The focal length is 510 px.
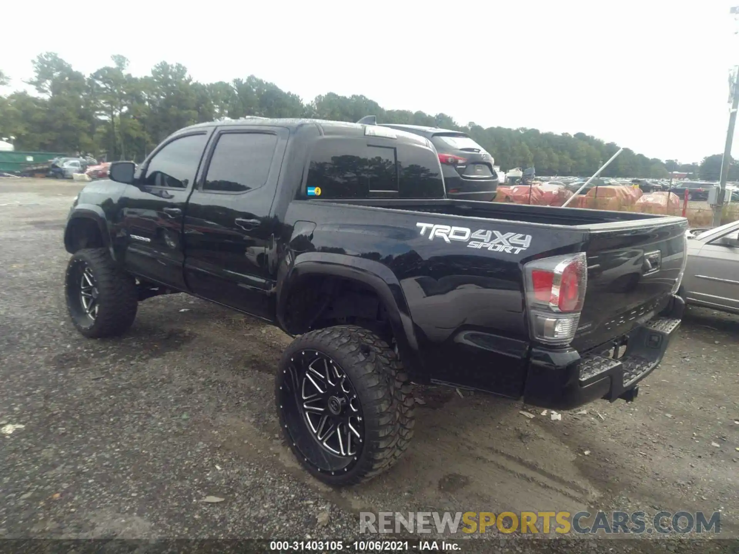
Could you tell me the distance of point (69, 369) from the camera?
407 centimetres

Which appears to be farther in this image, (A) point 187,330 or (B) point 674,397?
(A) point 187,330

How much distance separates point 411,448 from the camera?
3.20 meters

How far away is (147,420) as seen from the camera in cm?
337

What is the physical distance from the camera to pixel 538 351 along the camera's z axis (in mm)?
2156

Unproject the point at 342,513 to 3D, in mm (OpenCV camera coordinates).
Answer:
(-137, 1189, 2584)

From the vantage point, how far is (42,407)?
3457 mm

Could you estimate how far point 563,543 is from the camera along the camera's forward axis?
2436mm

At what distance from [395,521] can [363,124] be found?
2676 mm

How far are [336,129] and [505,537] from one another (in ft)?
8.47

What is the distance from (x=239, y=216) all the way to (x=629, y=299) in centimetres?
234

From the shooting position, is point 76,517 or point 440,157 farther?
point 440,157

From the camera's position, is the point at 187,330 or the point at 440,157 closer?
the point at 187,330

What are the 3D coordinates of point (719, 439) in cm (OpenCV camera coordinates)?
(234, 109, 343)

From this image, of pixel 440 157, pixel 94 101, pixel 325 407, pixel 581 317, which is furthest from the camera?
pixel 94 101

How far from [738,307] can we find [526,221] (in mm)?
3207

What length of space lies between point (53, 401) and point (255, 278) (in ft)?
5.59

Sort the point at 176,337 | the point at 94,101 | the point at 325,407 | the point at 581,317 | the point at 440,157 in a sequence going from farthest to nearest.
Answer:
the point at 94,101 → the point at 440,157 → the point at 176,337 → the point at 325,407 → the point at 581,317

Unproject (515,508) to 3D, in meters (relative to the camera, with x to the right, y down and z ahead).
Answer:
(0.76, 1.20, 2.67)

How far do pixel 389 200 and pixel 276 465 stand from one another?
194 cm

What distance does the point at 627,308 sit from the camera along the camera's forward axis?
2582mm

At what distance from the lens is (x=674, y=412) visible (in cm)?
378

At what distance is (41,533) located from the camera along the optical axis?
235cm
